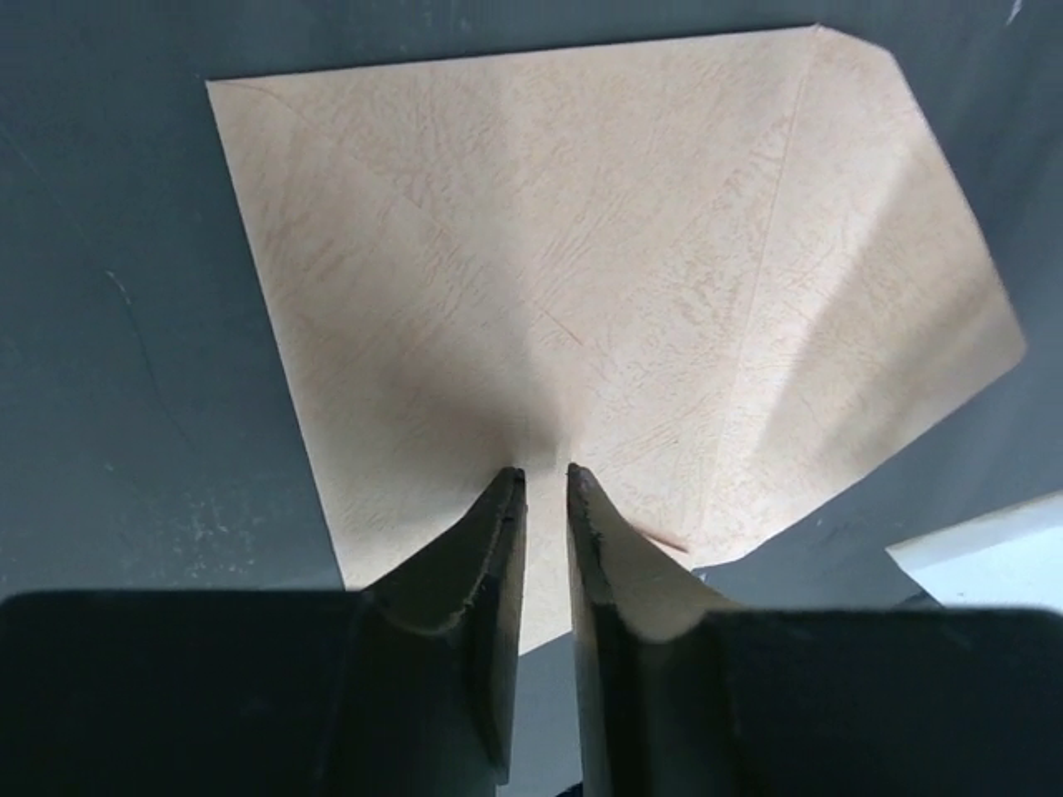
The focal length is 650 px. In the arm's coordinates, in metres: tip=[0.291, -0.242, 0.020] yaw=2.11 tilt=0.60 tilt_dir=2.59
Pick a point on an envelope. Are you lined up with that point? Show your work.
Envelope: at (688, 266)
Going straight down, the gripper lands at: (529, 466)
Gap right in the image ≈ 0.041 m
Gap up in the image ≈ 0.042 m
Image right, in the arm's axes = (cos(yaw), sin(yaw)) = (cos(2.11), sin(2.11)) = (-0.513, 0.858)
Image up, in the arm's axes = (-sin(yaw), cos(yaw)) = (-0.858, -0.513)
Move = gap right · image right + gap up · image up = 0.041 · (-0.513, 0.858) + 0.042 · (-0.858, -0.513) = (-0.057, 0.014) m
New position = tip + move = (0.291, -0.242) + (-0.057, 0.014) = (0.234, -0.228) m
Distance to move = √((-0.057)² + 0.014²) = 0.059 m
Lined up (within 0.02 m)? 0.059 ≥ 0.02, so no
